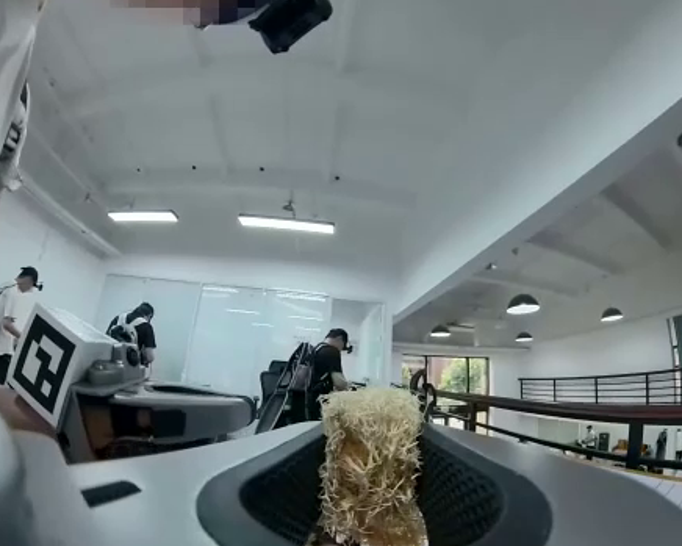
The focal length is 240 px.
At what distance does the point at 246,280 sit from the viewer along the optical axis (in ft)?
12.91

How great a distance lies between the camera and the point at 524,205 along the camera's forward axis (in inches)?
51.16

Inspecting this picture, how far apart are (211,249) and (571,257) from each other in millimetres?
7126

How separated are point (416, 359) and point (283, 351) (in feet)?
15.13

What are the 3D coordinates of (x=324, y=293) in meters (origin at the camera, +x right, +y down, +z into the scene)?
(-0.277, 0.332, 3.943)

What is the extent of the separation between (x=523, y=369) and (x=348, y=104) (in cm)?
921.7

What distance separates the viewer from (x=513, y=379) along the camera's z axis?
6513 mm

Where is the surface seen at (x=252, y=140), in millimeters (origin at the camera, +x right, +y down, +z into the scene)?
(-1159, -1723, 2917)

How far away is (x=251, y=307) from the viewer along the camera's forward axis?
3.79 m

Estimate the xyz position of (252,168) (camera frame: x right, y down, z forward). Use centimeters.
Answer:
(-127.9, -151.3, 332.6)

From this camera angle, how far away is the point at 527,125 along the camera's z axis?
1283 millimetres

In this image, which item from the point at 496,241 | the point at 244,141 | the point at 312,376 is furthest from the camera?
the point at 244,141

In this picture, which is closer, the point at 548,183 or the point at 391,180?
the point at 548,183

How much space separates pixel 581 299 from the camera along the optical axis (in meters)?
4.61

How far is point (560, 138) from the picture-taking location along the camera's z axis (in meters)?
1.00

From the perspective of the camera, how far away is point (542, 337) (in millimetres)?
5759

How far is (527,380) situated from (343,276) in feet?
25.45

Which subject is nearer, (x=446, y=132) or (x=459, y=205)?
(x=459, y=205)

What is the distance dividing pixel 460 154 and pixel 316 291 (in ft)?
9.37

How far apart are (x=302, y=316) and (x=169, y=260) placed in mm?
2711

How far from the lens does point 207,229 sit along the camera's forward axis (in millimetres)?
4224

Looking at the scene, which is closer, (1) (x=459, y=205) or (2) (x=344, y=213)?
(1) (x=459, y=205)

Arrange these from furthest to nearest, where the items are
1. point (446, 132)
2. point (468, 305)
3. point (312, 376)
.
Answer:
point (468, 305)
point (446, 132)
point (312, 376)
